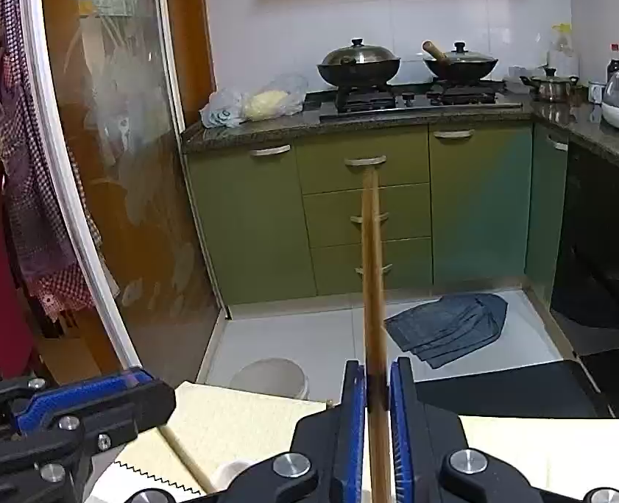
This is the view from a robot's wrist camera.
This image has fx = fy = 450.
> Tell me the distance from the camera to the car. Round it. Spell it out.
Not in frame.
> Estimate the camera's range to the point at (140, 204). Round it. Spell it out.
One hundred twenty-nine centimetres.
